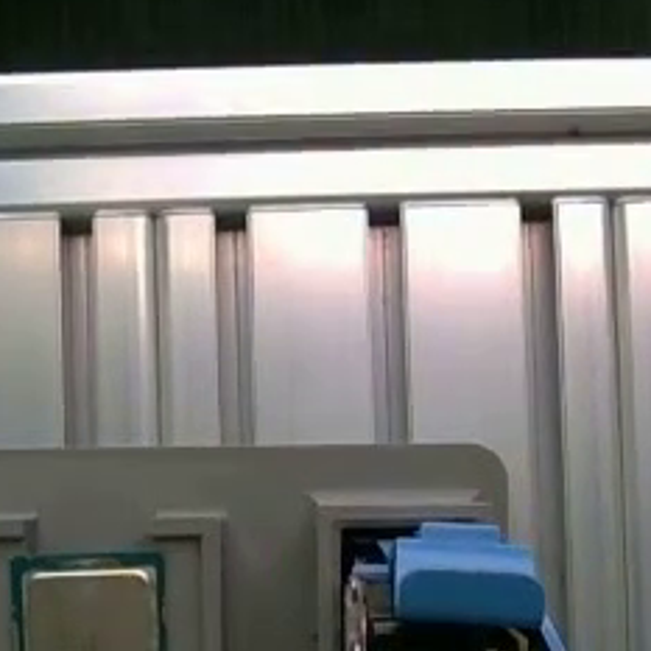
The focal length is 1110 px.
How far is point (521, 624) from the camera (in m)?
0.130
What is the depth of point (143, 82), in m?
0.285
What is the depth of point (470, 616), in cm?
12.8
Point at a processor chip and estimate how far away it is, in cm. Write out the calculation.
Pixel: (82, 610)
Opposite edges: (18, 634), (161, 629)
Size in the image = sqrt((161 - 18)^2 + (634 - 629)^2) = 143 px
Actual size: about 3.4 cm
Depth = focal length * actual size / size in the image = 1110 * 3.4 / 143 = 26.4 cm
